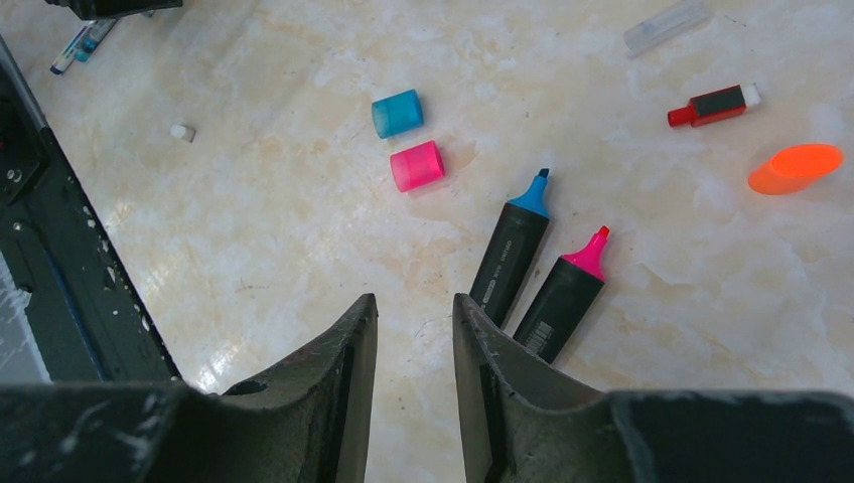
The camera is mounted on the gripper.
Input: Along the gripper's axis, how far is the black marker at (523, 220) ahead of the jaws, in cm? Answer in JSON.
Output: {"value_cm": 8.9}
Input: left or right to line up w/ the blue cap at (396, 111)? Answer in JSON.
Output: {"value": "left"}
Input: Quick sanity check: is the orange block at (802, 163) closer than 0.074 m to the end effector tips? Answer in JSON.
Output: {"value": false}
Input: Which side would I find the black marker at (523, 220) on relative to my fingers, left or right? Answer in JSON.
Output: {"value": "right"}
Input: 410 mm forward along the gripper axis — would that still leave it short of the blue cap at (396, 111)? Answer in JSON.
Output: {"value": false}
